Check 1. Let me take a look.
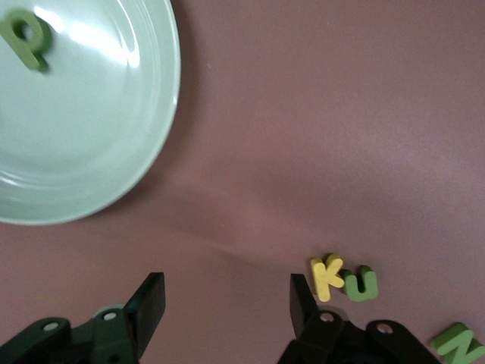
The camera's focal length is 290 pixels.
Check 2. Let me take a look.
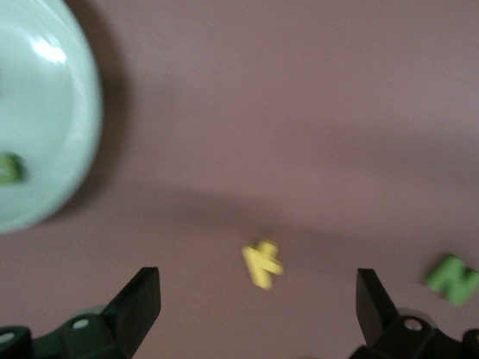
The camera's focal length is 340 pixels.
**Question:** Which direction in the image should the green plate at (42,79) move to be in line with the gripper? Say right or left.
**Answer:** Right

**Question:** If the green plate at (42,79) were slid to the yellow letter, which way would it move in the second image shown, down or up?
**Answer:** Down

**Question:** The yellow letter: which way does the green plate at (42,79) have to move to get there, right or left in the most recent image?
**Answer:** Right

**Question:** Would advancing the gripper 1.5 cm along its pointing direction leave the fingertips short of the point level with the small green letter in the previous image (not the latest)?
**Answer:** Yes

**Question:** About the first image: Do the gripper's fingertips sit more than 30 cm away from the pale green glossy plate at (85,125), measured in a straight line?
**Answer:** No

